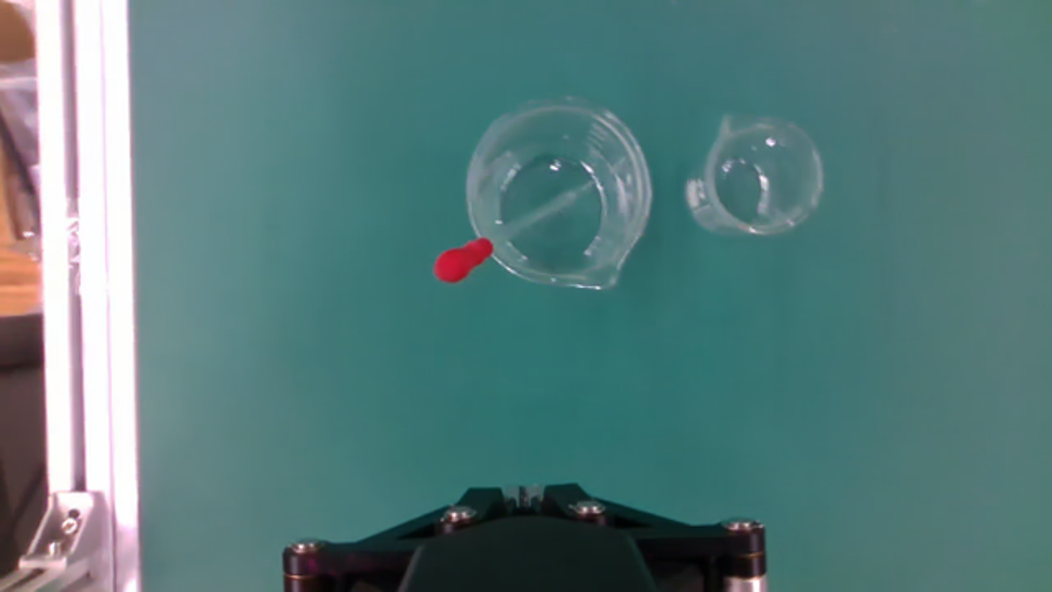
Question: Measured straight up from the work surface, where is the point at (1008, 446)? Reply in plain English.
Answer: It's 0.0 centimeters up.

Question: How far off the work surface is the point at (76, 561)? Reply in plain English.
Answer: It's 2.5 centimeters up.

